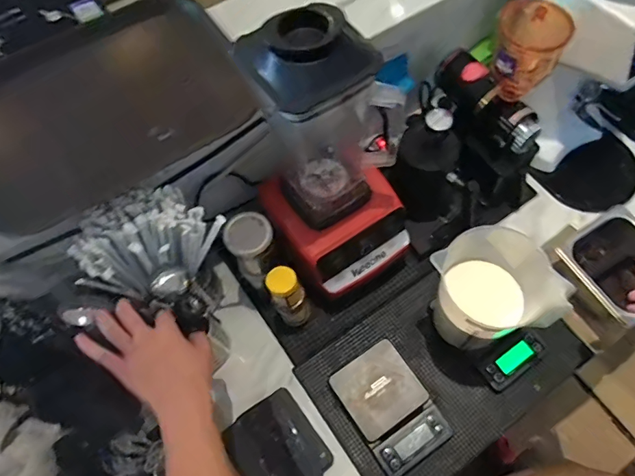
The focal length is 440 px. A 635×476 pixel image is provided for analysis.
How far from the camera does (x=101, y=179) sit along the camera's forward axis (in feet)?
4.48

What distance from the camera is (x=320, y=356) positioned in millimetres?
782

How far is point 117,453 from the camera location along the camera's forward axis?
585 mm

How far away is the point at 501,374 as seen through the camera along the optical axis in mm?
710

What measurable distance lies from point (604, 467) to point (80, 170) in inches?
71.85

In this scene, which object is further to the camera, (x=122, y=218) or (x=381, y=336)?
(x=381, y=336)

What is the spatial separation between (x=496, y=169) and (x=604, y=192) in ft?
1.33

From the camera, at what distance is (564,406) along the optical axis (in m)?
1.35

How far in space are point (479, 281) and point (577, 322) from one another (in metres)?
0.26

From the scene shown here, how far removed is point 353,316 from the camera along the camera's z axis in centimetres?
81.0

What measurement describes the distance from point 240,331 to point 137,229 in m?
0.28

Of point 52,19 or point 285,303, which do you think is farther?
point 52,19

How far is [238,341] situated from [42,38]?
5.037ft

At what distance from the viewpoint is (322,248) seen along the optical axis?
2.353ft

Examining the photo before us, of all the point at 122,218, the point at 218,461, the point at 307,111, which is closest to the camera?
the point at 218,461

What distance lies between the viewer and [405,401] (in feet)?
2.31

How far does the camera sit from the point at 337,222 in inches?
28.96

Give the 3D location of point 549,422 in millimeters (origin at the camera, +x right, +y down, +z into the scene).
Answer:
(779, 620, 1375)

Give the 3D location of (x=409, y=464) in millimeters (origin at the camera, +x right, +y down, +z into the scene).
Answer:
(146, 360, 668)

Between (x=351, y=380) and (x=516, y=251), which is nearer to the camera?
(x=351, y=380)

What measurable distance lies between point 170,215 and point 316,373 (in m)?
0.36

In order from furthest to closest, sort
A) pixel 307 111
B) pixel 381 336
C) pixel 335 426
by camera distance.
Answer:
pixel 381 336 > pixel 335 426 > pixel 307 111

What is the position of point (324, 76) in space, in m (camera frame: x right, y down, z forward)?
(0.010, -0.173, 0.494)
